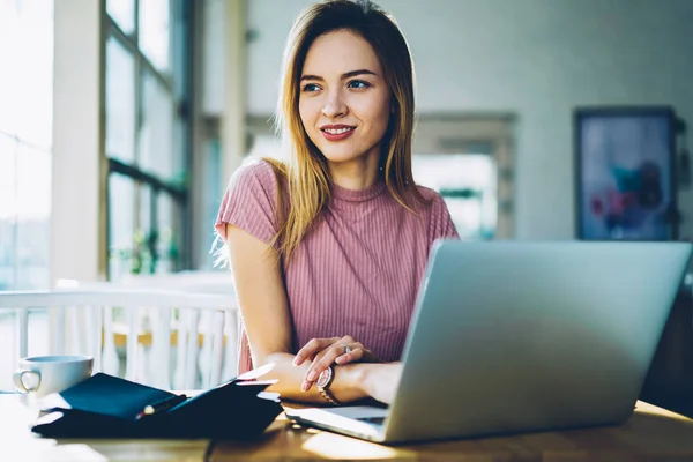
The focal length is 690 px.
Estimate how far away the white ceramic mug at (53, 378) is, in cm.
95.4
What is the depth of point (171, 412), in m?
0.777
